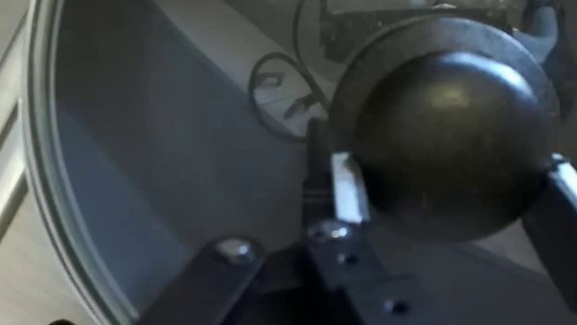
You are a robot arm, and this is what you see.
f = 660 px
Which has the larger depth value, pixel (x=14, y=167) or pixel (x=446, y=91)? pixel (x=14, y=167)
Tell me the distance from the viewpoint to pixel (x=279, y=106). 207 mm
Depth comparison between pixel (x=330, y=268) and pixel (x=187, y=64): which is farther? pixel (x=187, y=64)
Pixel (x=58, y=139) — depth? 217 mm
